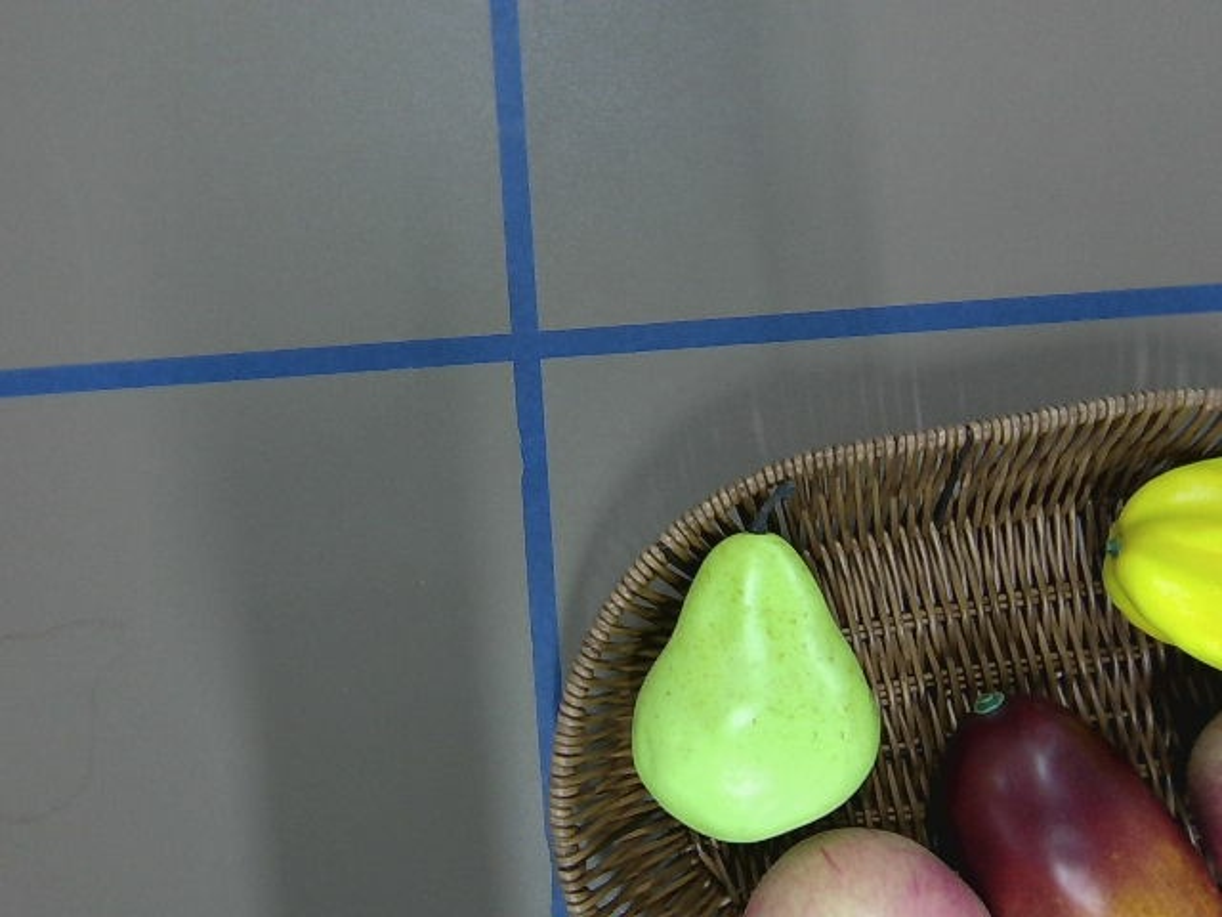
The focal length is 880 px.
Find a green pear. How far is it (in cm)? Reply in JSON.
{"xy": [753, 700], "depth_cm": 25.6}
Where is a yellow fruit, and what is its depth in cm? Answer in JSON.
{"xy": [1169, 554], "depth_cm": 27.0}
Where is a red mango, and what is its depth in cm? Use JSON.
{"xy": [1072, 812], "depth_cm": 25.7}
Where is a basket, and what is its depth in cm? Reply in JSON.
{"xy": [919, 554], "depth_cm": 30.6}
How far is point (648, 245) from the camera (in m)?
0.318
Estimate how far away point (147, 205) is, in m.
0.320
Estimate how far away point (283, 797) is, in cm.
32.6
